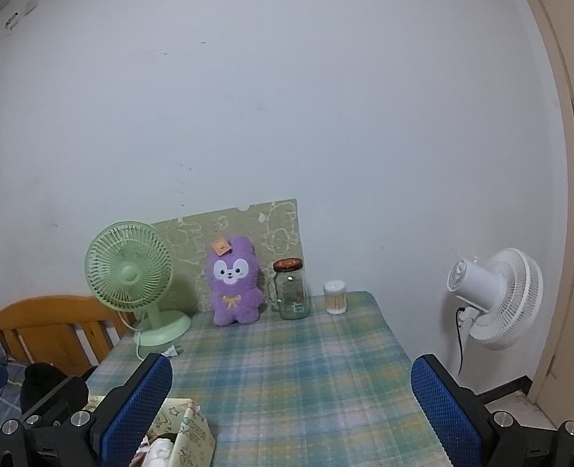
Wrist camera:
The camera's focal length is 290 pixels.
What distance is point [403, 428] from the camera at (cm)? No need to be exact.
Approximately 32 cm.
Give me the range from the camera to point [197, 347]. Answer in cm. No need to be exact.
Looks like 63 cm.
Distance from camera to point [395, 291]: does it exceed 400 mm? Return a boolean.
true
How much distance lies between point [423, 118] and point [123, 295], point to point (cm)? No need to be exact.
Around 92 cm, point to point.
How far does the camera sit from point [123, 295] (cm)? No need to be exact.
It's 59 cm away.
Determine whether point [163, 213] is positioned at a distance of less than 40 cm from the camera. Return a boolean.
false
